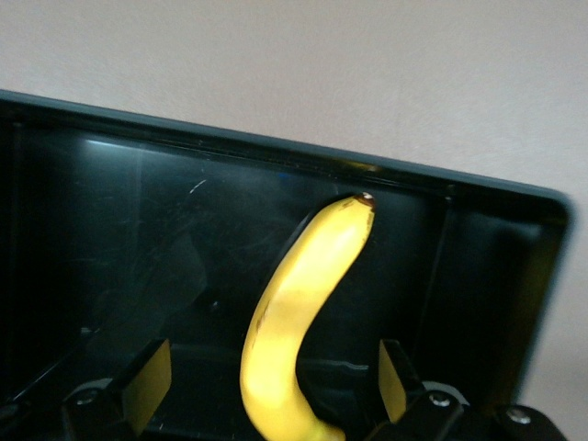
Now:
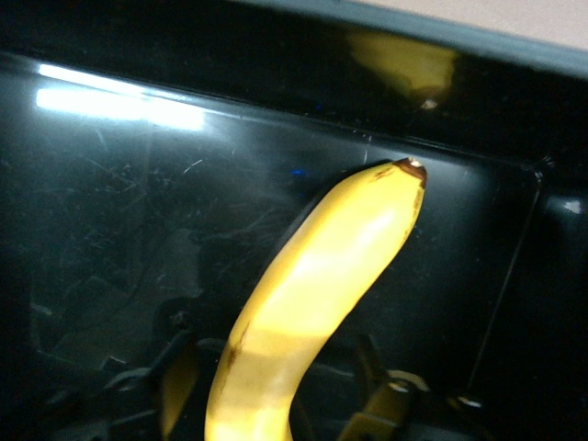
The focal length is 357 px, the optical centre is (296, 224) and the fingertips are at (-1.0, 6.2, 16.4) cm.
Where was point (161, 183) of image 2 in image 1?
[202, 214]
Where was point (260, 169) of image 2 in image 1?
[269, 202]
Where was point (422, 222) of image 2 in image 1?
[376, 232]
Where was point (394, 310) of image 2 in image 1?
[362, 292]
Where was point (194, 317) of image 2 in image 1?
[226, 304]
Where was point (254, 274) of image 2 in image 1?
[266, 273]
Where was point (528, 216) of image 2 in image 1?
[444, 225]
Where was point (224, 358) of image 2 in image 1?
[253, 327]
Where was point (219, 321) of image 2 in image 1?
[244, 306]
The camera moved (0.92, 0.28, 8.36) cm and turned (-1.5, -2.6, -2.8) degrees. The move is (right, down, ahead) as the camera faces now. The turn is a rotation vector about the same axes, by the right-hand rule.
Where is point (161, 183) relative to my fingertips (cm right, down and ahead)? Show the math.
Match in image 1: (202, 214)
Lens distortion: small
Corrected for the turn = (202, 214) rotated by (1.5, 2.6, 2.8) degrees = (220, 201)
Shift in x = 220 − 161 = 59 px
Pixels from centre = 220 − 296 = -76 px
Depth = (focal length × move right − pixels from centre × move ahead) ÷ shift = (357 × 0.92 − (-76) × 8.36) ÷ 59 = (328.44 − (-635.36)) ÷ 59 = 963.8 ÷ 59 = 16.3 cm
Right of the camera = (x − centre x) × depth ÷ focal length = (161 − 296) × 16.3 ÷ 357 = -6.2 cm
Down from the camera = (y − centre y) × depth ÷ focal length = (183 − 224) × 16.3 ÷ 357 = -1.9 cm
Offset = (right, down, depth) − fingertips = (-6.2, -1.9, 16.3) − (-1.0, 6.2, 16.4) = (-5.2, -8.1, -0.1) cm
Would the fingertips close on that exact spot? no
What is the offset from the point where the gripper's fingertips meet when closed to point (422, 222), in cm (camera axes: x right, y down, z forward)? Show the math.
Match in image 1: (376, 232)
Lens distortion: small
Corrected for the turn = (376, 232) rotated by (1.5, 2.6, 2.8) degrees = (393, 227)
Shift in x = 393 − 422 = -29 px
Pixels from centre = 393 − 296 = 97 px
Depth = (focal length × move right − pixels from centre × move ahead) ÷ shift = (357 × 0.92 − 97 × 8.36) ÷ (-29) = (328.44 − 810.92) ÷ (-29) = -482.48 ÷ (-29) = 16.6 cm
Right of the camera = (x − centre x) × depth ÷ focal length = (422 − 296) × 16.6 ÷ 357 = 5.9 cm
Down from the camera = (y − centre y) × depth ÷ focal length = (222 − 224) × 16.6 ÷ 357 = -0.1 cm
Offset = (right, down, depth) − fingertips = (5.9, -0.1, 16.6) − (-1.0, 6.2, 16.4) = (6.9, -6.3, 0.2) cm
Would the fingertips close on that exact spot? no
